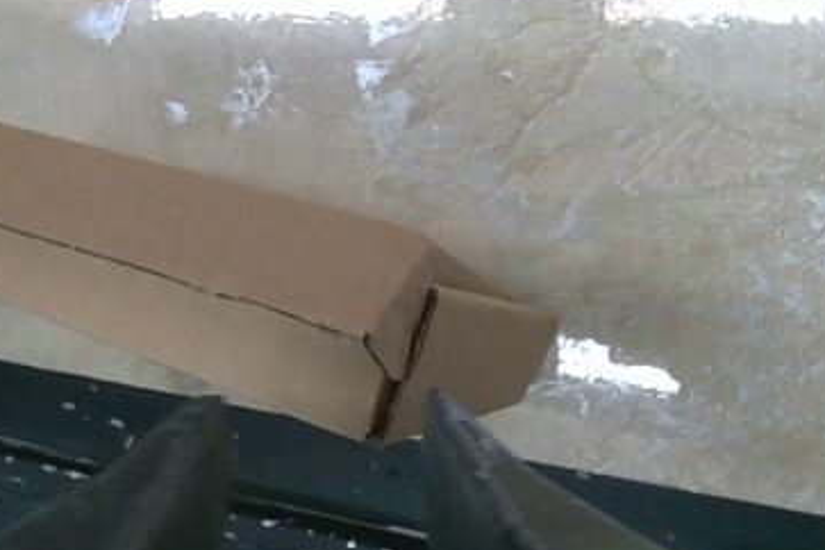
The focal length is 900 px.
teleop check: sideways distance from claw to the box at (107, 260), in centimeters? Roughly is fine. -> left: 4 centimeters
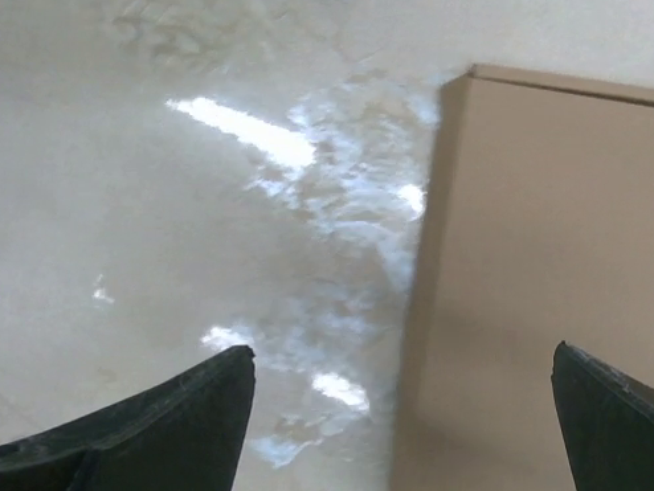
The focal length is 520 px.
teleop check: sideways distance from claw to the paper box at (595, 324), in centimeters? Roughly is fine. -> right: 8 centimeters
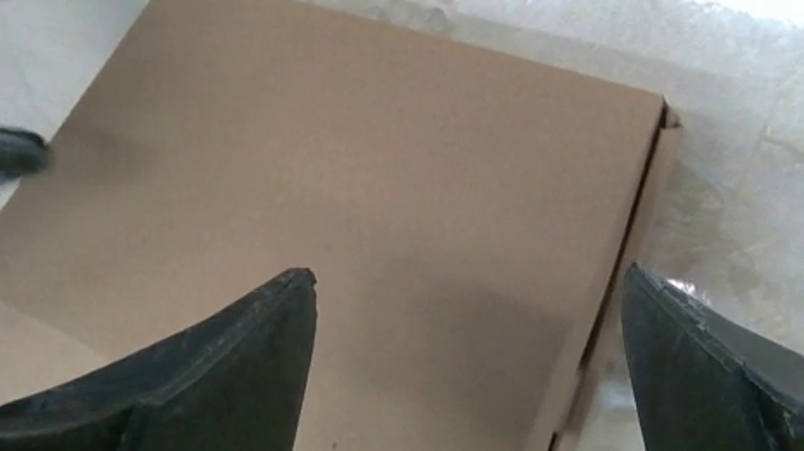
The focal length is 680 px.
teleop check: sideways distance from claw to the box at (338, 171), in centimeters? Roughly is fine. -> left: 4 centimeters
